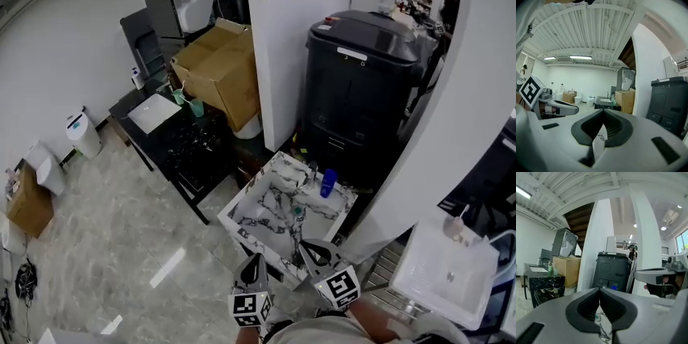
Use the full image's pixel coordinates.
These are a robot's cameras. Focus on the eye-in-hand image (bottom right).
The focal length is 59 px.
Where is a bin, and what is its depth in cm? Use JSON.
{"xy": [610, 270], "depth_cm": 87.5}
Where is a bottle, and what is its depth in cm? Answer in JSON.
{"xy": [555, 271], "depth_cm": 78.8}
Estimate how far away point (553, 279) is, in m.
0.66
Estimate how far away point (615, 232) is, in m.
5.56
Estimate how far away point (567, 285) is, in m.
0.84
